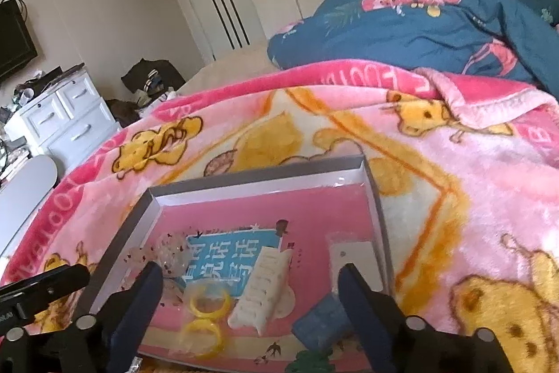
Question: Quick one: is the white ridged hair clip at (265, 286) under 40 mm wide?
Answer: yes

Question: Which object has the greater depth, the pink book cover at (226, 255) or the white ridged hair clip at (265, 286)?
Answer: pink book cover

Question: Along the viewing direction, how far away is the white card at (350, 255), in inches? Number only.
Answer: 8.7

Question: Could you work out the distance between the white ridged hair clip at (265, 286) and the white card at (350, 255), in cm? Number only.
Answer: 7.8

